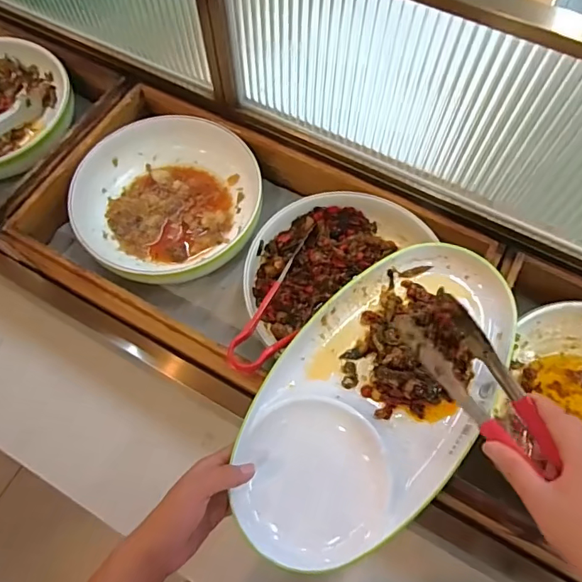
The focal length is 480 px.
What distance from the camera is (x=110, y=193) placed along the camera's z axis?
0.667m

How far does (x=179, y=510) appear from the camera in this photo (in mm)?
413

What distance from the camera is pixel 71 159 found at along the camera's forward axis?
635 millimetres

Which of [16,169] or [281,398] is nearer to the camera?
[281,398]

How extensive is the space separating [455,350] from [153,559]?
1.098 feet

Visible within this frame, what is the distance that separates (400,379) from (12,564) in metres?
1.450

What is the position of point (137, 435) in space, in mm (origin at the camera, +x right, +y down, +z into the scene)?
(-220, 208, 688)

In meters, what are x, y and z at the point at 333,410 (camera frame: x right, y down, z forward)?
(0.043, 0.121, 0.481)

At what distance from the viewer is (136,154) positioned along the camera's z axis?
0.692m

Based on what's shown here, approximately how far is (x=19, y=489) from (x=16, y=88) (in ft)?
3.709

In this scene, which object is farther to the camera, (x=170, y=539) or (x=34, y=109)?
(x=34, y=109)

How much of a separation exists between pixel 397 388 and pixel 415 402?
25 mm

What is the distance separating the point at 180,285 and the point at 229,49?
0.296 meters

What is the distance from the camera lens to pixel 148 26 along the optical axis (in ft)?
3.136

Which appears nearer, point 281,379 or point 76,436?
point 281,379

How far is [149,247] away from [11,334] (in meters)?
0.339

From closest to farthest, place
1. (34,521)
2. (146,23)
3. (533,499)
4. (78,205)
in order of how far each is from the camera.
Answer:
(533,499), (78,205), (146,23), (34,521)

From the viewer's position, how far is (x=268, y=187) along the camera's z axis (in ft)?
2.320

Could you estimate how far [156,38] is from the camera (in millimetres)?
971

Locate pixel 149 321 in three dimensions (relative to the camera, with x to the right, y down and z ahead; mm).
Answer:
(-166, 36, 559)

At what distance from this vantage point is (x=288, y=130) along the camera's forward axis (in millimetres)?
638

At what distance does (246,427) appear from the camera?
18.38 inches

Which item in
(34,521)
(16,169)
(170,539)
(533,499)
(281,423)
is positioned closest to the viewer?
(533,499)
